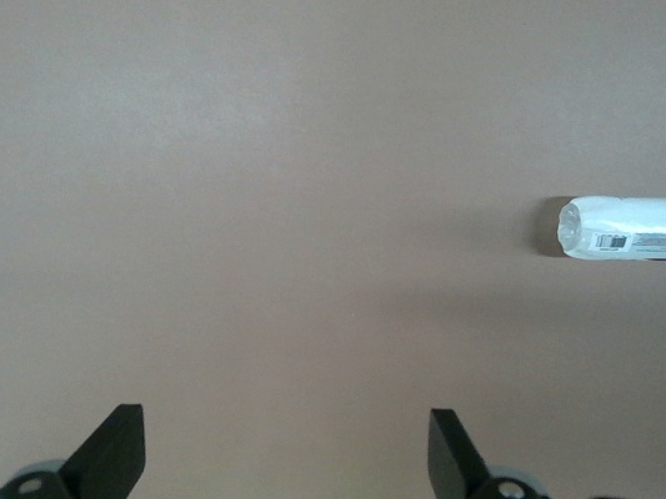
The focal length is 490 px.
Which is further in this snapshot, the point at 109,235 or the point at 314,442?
the point at 314,442

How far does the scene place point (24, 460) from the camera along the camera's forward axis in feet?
2.239

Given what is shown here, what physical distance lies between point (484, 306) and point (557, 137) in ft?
0.741

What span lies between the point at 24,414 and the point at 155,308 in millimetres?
259

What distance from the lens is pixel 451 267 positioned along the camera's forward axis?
623mm

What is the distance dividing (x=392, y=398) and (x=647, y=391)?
339mm

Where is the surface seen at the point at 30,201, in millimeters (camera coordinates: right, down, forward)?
(-391, -62, 611)

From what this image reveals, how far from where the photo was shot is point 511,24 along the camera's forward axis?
0.568 meters

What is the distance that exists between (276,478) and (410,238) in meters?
0.390

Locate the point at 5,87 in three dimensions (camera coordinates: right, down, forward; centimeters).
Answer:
(-40.6, -20.1, 58.4)

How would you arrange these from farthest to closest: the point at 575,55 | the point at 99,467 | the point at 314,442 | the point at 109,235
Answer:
the point at 314,442
the point at 109,235
the point at 575,55
the point at 99,467

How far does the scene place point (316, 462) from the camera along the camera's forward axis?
677mm

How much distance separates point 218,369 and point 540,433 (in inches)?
17.68

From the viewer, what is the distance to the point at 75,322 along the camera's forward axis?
64.1 centimetres

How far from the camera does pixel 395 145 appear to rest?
595 millimetres

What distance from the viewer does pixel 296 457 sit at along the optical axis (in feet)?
2.217

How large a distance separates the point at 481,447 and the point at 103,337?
1.775ft

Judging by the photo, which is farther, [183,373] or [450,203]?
[183,373]

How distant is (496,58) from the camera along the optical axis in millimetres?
575

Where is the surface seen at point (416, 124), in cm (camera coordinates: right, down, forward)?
(10.1, -15.2, 59.0)

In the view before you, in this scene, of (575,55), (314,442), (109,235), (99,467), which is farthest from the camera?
(314,442)

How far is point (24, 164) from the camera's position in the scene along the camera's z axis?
60.2 centimetres

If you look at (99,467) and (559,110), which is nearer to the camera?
(99,467)
